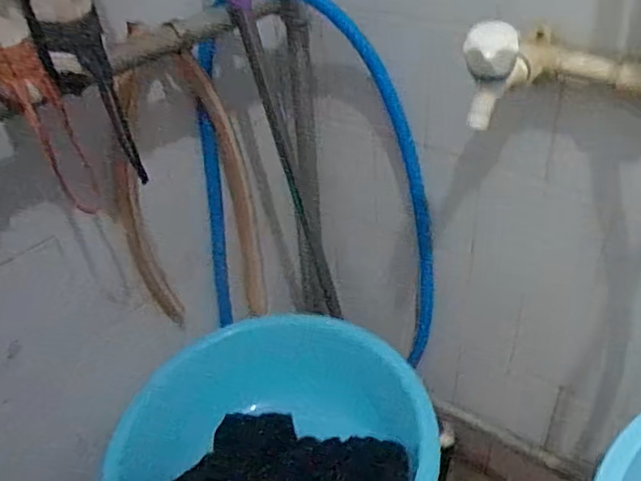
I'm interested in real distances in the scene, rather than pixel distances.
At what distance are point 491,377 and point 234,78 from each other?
1.828 ft

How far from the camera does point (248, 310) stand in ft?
2.854

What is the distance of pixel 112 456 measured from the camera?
2.054ft

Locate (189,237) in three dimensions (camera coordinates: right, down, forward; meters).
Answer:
(-0.171, -0.004, 0.779)

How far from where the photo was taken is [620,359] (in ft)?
2.275

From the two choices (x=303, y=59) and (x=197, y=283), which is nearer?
(x=303, y=59)

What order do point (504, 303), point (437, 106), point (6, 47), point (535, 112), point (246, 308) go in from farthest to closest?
point (246, 308) → point (504, 303) → point (437, 106) → point (535, 112) → point (6, 47)

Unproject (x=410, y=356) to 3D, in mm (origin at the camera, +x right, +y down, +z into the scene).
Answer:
(143, 184, 930)

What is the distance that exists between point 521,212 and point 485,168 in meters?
0.069

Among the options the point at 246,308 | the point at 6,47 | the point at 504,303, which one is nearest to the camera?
the point at 6,47

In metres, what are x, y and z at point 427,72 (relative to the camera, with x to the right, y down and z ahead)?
(0.122, -0.191, 0.667)

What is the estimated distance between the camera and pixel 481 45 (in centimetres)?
46.1

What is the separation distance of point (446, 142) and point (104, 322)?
46.9cm

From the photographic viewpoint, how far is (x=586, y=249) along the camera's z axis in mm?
664

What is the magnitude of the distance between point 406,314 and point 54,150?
1.974 ft

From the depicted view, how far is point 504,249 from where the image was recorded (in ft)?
2.403

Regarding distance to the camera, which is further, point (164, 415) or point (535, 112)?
point (164, 415)

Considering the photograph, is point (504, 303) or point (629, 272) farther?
point (504, 303)

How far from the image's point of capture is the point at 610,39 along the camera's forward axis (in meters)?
0.519

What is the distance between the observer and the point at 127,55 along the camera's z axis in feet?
1.962

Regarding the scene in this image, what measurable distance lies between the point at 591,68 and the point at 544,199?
180mm

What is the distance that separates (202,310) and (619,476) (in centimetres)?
57.1

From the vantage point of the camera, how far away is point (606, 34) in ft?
1.703
